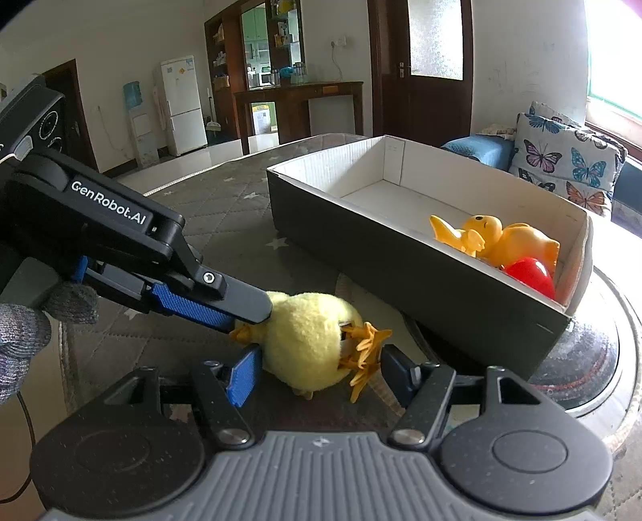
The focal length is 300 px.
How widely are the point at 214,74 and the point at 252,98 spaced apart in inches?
92.06

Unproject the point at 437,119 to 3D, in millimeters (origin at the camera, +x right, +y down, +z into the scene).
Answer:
(901, -1218, 1939)

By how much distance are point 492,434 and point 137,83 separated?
4716 mm

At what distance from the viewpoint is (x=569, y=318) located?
112 millimetres

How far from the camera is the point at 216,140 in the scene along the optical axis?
3.806m

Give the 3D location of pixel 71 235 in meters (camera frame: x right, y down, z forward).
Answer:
(-0.108, -0.018, 0.095)

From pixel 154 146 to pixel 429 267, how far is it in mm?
4543

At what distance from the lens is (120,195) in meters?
0.090

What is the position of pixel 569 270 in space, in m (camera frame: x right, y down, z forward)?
(0.206, -0.006, 0.183)

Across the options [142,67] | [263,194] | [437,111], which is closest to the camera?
[263,194]

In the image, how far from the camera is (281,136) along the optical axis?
9.961ft

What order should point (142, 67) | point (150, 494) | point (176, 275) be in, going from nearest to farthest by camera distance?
point (150, 494), point (176, 275), point (142, 67)

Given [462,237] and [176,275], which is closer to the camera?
[176,275]

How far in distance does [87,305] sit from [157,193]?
1.496ft

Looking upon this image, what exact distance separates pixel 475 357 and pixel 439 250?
0.262 ft

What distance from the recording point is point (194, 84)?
319.4 cm

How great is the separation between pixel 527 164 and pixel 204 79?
4.369 metres

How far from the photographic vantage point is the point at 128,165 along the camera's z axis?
3.491 m

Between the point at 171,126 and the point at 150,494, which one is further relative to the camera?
the point at 171,126

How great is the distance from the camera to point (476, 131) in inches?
63.59

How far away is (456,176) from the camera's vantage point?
1.027 feet

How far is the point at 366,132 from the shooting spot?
7.711 ft

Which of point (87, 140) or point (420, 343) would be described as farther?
point (87, 140)
